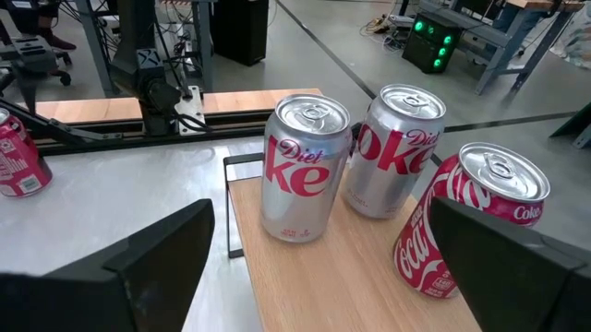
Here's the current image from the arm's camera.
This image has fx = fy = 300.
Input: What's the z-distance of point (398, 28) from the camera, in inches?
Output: Roughly 147.9 in
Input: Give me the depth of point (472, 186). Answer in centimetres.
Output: Roughly 18.2 cm
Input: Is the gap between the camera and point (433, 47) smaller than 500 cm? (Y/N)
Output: Y
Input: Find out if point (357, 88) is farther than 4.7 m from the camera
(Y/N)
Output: N
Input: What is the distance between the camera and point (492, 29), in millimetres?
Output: Roughly 2935 mm
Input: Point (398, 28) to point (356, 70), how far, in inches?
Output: Roughly 50.5 in
